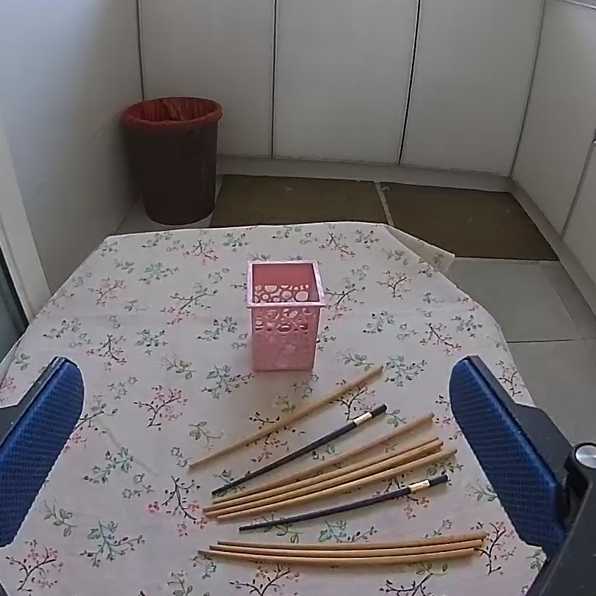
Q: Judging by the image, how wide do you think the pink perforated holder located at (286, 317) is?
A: Looks like 7.1cm.
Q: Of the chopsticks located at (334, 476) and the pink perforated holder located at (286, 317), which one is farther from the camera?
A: The pink perforated holder is more distant.
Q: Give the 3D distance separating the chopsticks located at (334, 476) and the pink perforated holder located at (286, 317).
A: My estimate is 16.5cm.
